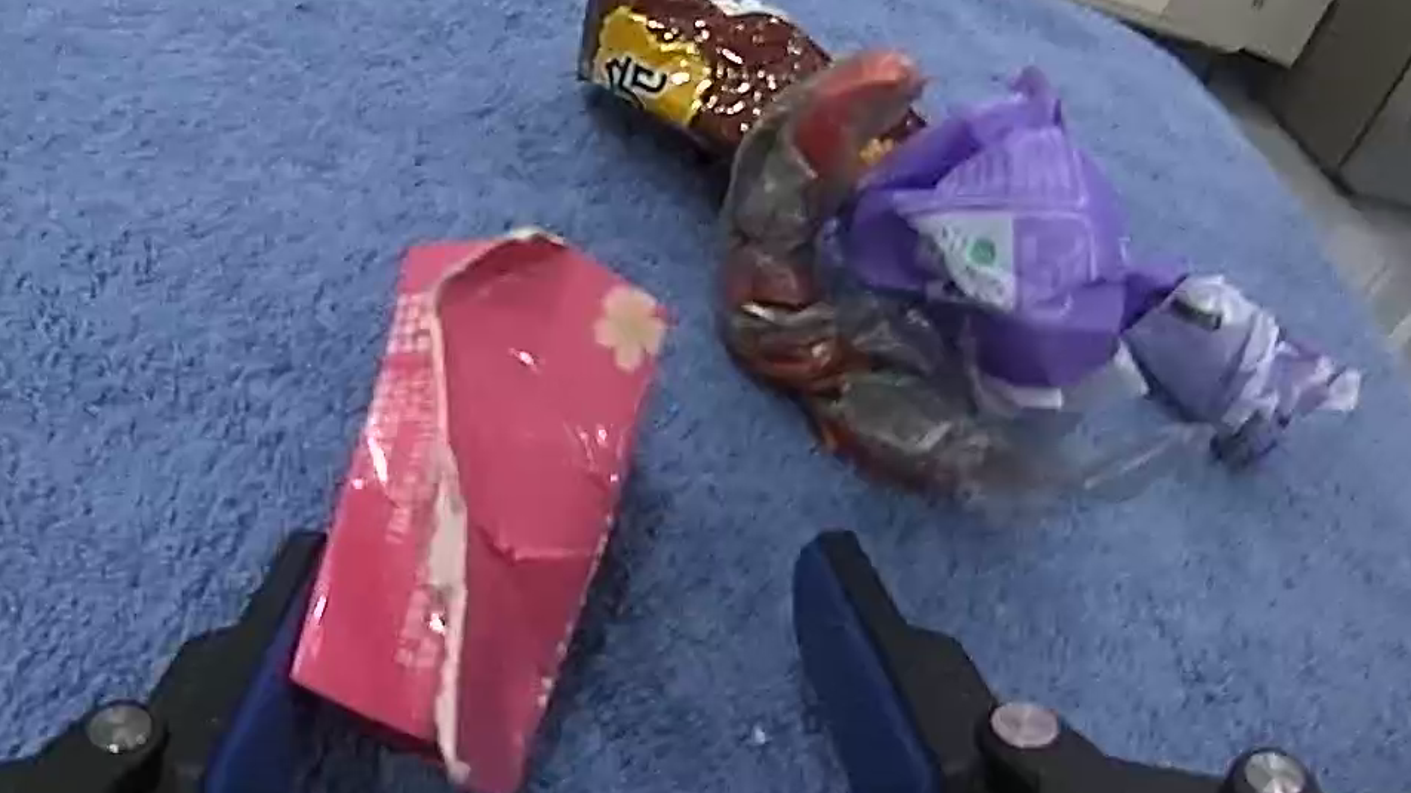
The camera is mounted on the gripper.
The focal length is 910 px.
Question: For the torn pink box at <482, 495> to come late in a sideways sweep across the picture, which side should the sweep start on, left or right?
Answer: right

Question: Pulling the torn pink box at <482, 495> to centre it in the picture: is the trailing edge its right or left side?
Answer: left

